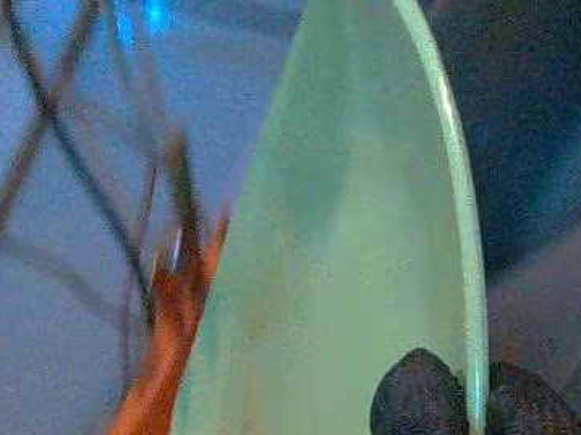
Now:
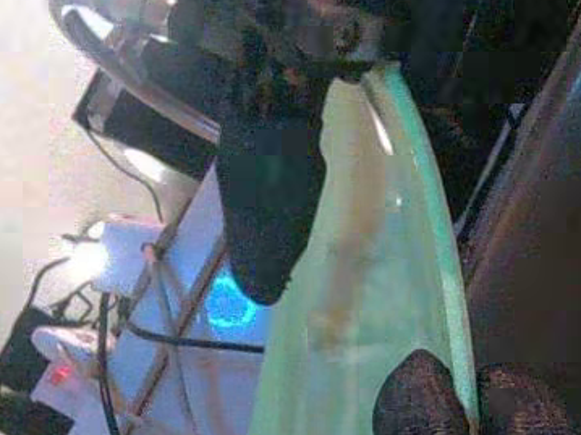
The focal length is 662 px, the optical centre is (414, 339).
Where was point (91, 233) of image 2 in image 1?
out of view
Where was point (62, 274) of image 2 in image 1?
out of view
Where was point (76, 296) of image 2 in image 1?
out of view
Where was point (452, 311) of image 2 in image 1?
moved
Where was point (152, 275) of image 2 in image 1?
out of view
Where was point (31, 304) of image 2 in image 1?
out of view
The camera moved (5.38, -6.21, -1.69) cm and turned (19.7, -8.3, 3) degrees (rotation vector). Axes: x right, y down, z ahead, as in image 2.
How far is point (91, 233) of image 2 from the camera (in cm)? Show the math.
Match in image 1: out of view, so can't triangulate
Depth ≈ 55.9 cm
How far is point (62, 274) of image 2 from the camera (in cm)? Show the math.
Match in image 1: out of view, so can't triangulate
Depth ≈ 60.4 cm
